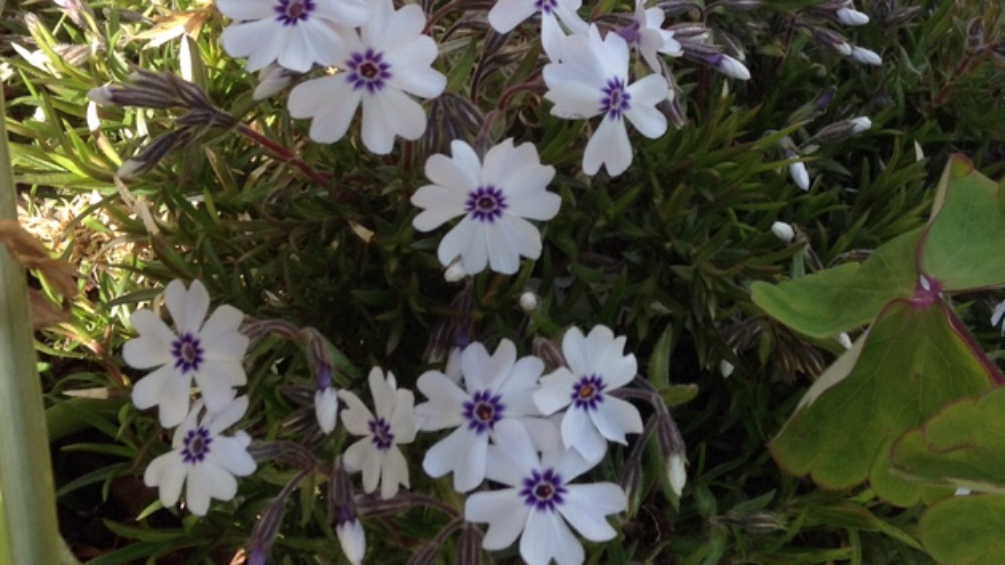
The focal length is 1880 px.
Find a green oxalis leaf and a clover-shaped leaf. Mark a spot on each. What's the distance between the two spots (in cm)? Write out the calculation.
Green oxalis leaf: at (881, 399), depth ≈ 25.2 cm
Clover-shaped leaf: at (843, 291), depth ≈ 25.2 cm
Difference across the image ≈ 1.5 cm
Depth difference = 25.2 - 25.2 = 0.0 cm
Total distance = sqrt(difference across the image^2 + depth difference^2) = sqrt(1.5^2 + 0.0^2) = 1.5 cm
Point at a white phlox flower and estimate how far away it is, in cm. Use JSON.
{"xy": [375, 80], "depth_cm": 24.6}
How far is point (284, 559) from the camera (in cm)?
27.5
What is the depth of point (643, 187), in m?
0.284
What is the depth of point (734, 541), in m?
0.281
